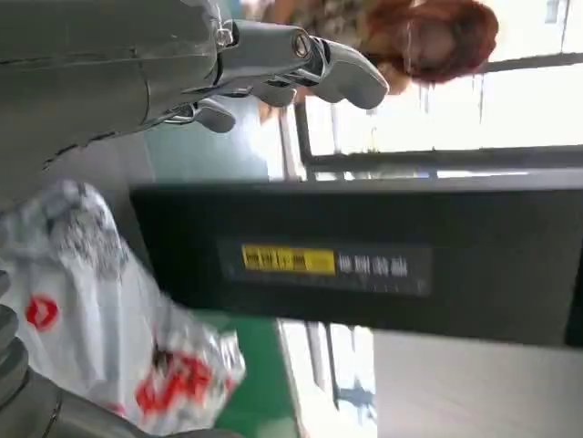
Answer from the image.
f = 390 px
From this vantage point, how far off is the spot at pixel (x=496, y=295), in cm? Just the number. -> 31.7
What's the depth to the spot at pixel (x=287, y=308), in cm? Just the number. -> 38.2
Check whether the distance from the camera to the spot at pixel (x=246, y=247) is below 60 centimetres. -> Yes.
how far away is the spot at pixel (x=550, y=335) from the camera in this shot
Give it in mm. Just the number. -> 318
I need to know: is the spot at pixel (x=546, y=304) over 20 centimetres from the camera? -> Yes.
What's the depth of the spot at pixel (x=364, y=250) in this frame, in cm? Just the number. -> 33.5
